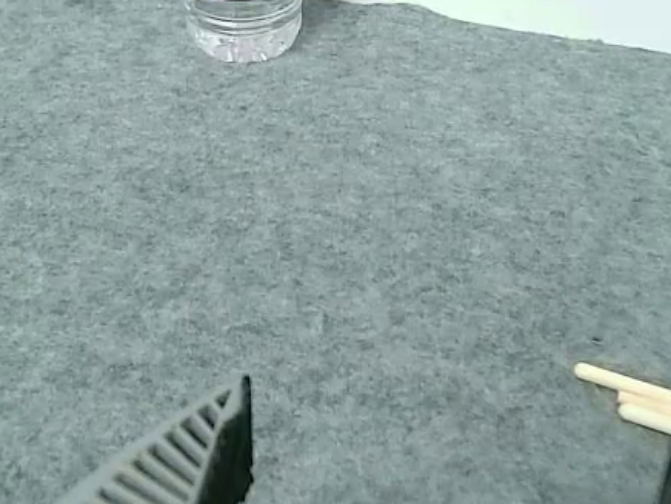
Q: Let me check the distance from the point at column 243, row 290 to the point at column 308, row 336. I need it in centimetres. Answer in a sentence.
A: The distance of the point at column 243, row 290 from the point at column 308, row 336 is about 3.2 centimetres.
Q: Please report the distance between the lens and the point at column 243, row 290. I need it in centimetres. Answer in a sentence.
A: From the lens, the point at column 243, row 290 is about 25.5 centimetres away.
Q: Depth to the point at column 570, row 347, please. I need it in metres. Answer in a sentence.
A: Relative to the camera, the point at column 570, row 347 sits at a depth of 0.245 metres.
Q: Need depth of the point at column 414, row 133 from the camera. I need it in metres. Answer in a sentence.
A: The point at column 414, row 133 has a depth from the camera of 0.329 metres.
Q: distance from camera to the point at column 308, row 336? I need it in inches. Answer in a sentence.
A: The camera is separated from the point at column 308, row 336 by 9.5 inches.
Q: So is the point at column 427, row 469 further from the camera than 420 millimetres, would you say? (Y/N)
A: N.
